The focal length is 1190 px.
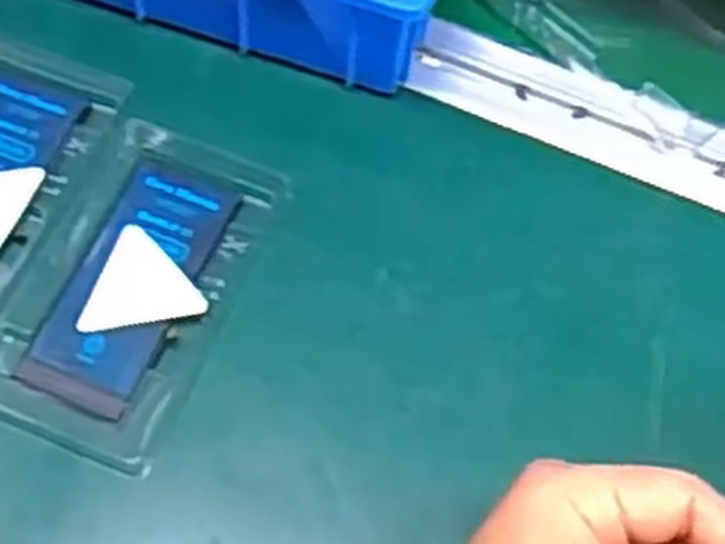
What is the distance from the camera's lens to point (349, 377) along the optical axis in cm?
43.7

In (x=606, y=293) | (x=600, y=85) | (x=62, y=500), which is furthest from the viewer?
(x=600, y=85)

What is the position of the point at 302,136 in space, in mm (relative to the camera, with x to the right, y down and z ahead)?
(-25, -56, 483)

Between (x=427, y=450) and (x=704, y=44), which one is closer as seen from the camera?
(x=427, y=450)

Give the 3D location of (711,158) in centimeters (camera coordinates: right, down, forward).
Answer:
(14.7, -4.8, 49.4)

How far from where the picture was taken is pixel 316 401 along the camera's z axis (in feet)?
1.419

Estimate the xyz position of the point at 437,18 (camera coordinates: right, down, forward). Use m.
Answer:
(0.034, -0.114, 0.528)

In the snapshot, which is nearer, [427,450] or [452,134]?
[427,450]

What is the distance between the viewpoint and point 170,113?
19.05 inches

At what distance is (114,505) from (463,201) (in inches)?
6.87

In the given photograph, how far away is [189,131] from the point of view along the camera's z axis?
48.3 centimetres

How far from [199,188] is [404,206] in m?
0.081

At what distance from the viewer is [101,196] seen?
0.465m

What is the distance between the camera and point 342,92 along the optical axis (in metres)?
0.495

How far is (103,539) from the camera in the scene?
412 millimetres

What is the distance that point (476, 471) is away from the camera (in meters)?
0.424

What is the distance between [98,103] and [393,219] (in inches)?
5.13

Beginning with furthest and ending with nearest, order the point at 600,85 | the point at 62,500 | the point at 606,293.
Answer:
the point at 600,85 → the point at 606,293 → the point at 62,500

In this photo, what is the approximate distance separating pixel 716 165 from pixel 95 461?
0.903 ft

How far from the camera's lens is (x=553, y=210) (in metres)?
0.473

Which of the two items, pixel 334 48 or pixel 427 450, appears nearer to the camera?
pixel 427 450

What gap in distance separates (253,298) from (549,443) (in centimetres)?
12.1
